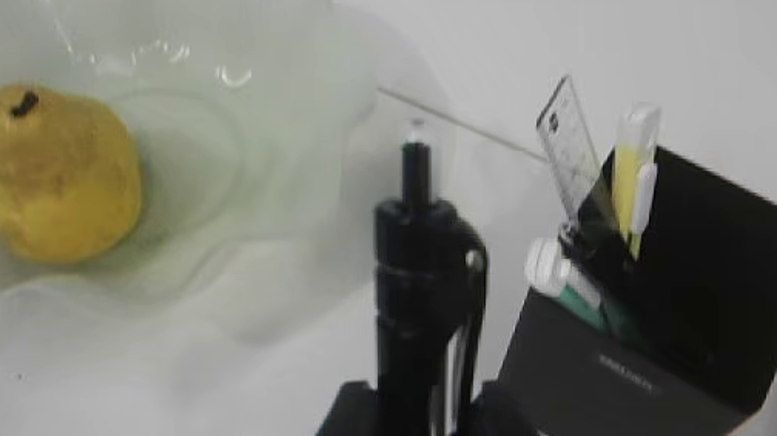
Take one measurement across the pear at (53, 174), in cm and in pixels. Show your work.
Actual span ≈ 7.0 cm
Opposite edges: (32, 260), (73, 95)
Span in pixels = √((73 - 32)² + (260 - 95)²) = 170 px
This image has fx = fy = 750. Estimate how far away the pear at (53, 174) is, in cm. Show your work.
Distance from the camera = focal length · actual span / span in pixels = 750 · 7.0 / 170 = 30.9 cm
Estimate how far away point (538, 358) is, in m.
0.263
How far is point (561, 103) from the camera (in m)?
0.230
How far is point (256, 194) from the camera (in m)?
0.364
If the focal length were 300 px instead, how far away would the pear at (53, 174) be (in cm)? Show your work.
Distance from the camera = focal length · actual span / span in pixels = 300 · 7.0 / 170 = 12.4 cm
